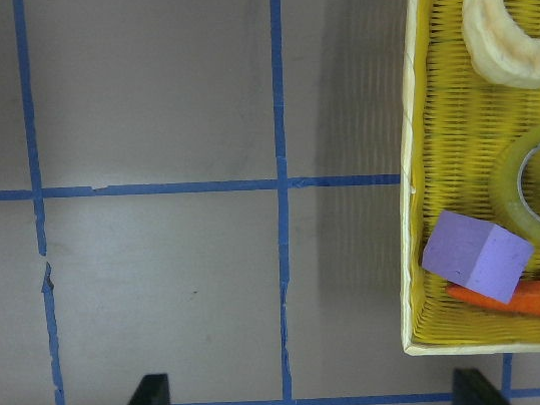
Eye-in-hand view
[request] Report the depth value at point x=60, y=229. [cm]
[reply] 47.5 centimetres
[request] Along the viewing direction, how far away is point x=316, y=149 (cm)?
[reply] 46.5 centimetres
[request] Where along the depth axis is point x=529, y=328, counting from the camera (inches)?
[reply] 17.2 inches
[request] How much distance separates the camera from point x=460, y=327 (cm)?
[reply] 43.7 centimetres
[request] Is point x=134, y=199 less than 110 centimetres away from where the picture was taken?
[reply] yes
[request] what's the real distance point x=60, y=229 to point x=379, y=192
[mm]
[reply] 327 millimetres
